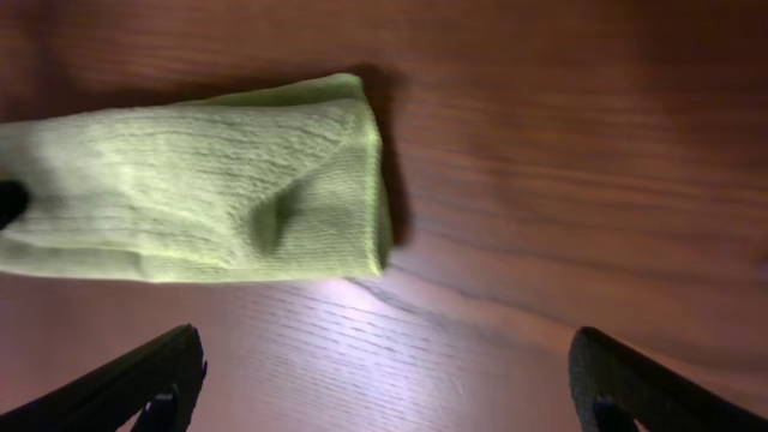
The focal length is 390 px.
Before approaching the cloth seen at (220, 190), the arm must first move 0.08 m to the left and 0.01 m up.
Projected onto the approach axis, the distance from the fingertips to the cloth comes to 0.10 m.
